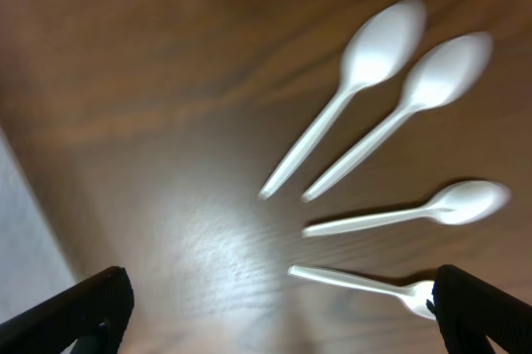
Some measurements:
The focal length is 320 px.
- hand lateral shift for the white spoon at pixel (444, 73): right 4.7 inches
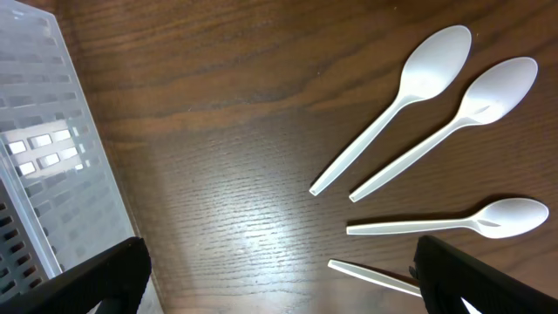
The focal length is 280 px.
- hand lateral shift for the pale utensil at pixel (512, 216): right 7.8 inches
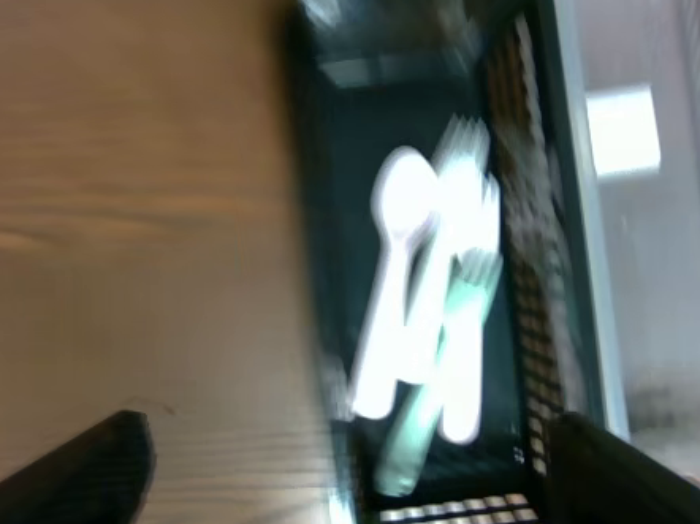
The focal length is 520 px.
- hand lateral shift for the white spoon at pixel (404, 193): right 1.5 inches
